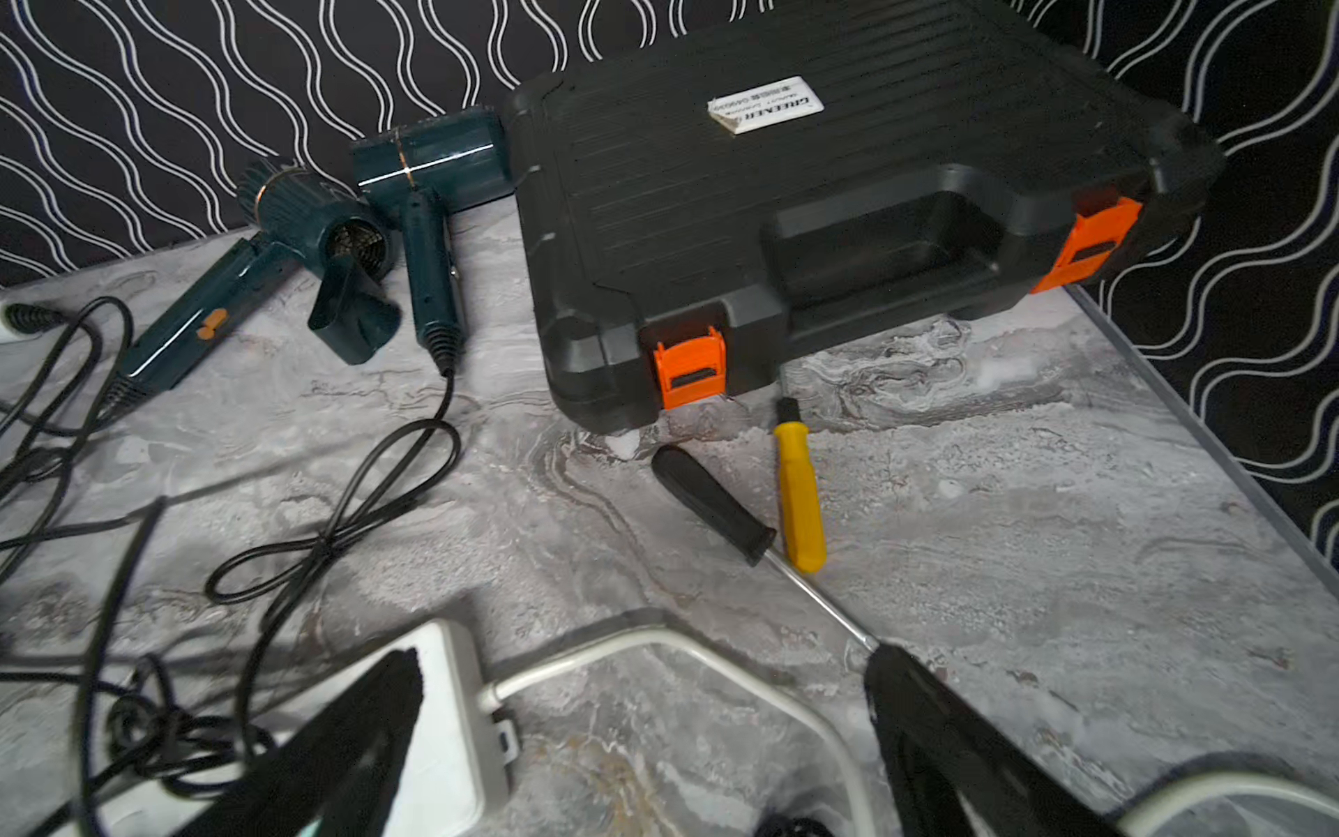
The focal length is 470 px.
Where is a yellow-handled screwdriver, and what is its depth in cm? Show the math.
Pixel: (796, 499)
Endpoints: (784, 400), (810, 574)
Size in pixels = sqrt((810 - 784)^2 + (574 - 400)^2) = 176 px
Physical size ≈ 9.1 cm
Depth = focal length * physical size / size in pixels = 470 * 9.1 / 176 = 24.3 cm
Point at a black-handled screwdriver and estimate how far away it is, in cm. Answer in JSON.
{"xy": [714, 502], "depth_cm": 24.2}
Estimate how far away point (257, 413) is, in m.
0.336
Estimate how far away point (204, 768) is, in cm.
19.8
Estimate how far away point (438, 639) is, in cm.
21.4
